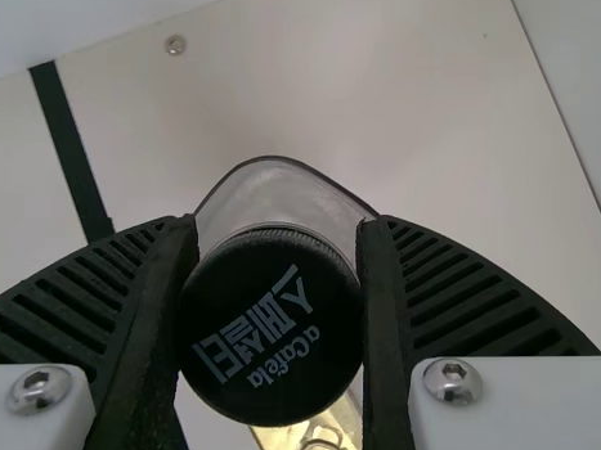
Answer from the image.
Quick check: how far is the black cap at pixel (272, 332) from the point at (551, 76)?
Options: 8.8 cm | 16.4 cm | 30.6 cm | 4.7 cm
30.6 cm
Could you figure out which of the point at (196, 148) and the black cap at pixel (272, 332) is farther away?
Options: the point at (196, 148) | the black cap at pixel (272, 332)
the point at (196, 148)
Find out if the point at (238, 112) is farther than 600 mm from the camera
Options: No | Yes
No
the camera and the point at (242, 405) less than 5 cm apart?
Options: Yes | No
No
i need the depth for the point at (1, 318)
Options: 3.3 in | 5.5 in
3.3 in
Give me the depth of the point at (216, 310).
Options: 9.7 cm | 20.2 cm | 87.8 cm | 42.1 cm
9.7 cm
